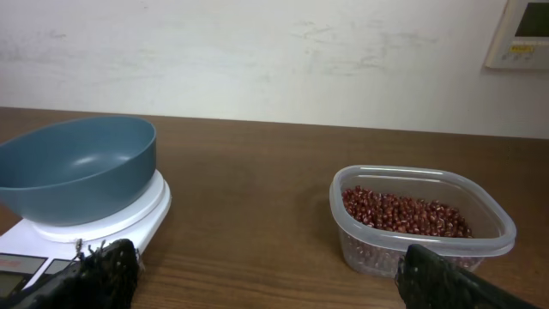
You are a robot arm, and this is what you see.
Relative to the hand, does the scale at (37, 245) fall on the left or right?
Left.
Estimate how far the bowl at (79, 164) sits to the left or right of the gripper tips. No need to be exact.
260 mm left.
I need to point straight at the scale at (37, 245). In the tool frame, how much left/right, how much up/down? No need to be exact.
243 mm left; 133 mm down.
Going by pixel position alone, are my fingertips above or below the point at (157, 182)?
Below.
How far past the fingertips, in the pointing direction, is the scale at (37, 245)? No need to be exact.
147 mm.
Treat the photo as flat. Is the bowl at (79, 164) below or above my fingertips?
Above.
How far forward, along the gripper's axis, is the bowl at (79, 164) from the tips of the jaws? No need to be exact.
257 mm.
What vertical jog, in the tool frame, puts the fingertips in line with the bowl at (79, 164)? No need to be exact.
95 mm down.
